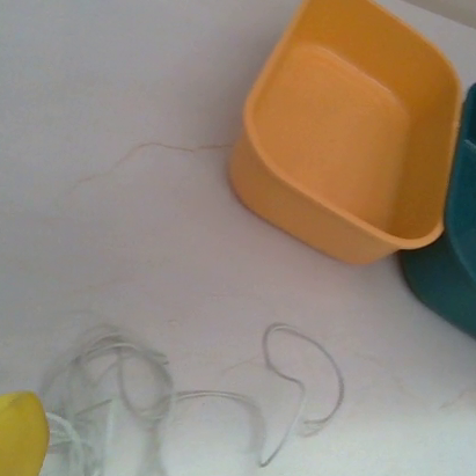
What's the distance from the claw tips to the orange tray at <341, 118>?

The straight-line distance between the gripper tips and the orange tray is 36.3 centimeters.

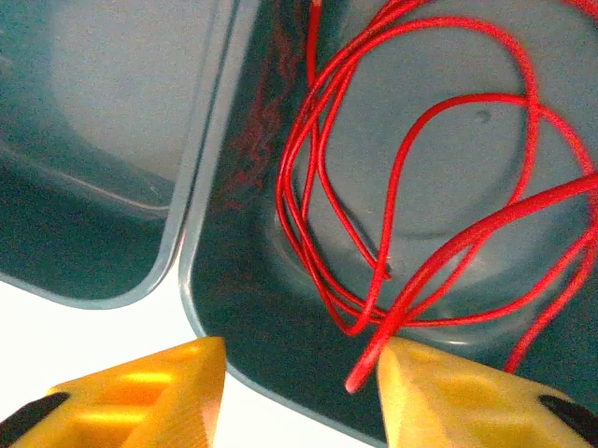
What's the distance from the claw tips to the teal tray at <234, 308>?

The straight-line distance between the gripper tips and the teal tray at <234, 308> is 6.7 centimeters.

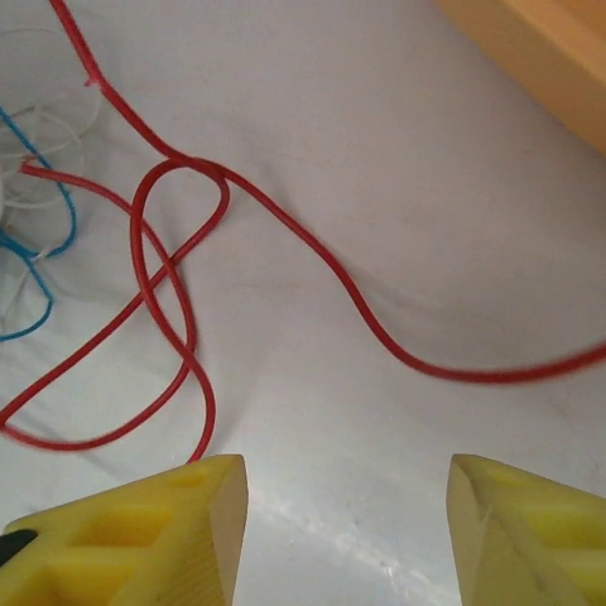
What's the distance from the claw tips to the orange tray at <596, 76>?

The straight-line distance between the gripper tips and the orange tray at <596, 76> is 8.6 centimeters.

